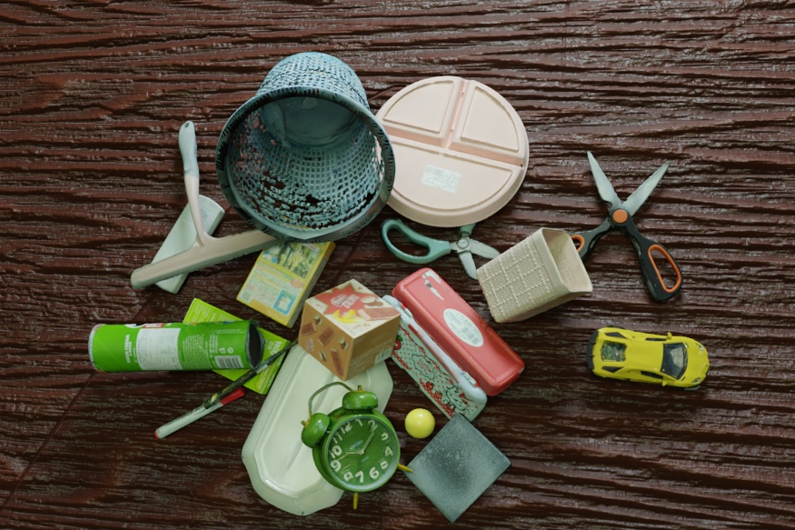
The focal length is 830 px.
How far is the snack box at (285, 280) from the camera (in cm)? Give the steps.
Edges: (331, 241), (286, 327)
True size ~ 13.8 cm
Apparent size = sqrt((331 - 286)**2 + (327 - 241)**2) = 97 px
Distance = focal length * true size / apparent size = 830 * 13.8 / 97 = 118.1 cm
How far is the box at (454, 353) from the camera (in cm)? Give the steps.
Edges: (395, 287), (497, 395)
True size ~ 20.2 cm
Apparent size = sqrt((497 - 395)**2 + (395 - 287)**2) = 149 px
Distance = focal length * true size / apparent size = 830 * 20.2 / 149 = 112.5 cm
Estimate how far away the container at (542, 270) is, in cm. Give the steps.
Edges: (483, 293), (579, 255)
True size ~ 13.3 cm
Apparent size = sqrt((579 - 483)**2 + (293 - 255)**2) = 103 px
Distance = focal length * true size / apparent size = 830 * 13.3 / 103 = 107.2 cm
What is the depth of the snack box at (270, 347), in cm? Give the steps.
Edges: (182, 321), (279, 366)
True size ~ 15.4 cm
Apparent size = sqrt((279 - 182)**2 + (366 - 321)**2) = 107 px
Distance = focal length * true size / apparent size = 830 * 15.4 / 107 = 119.5 cm
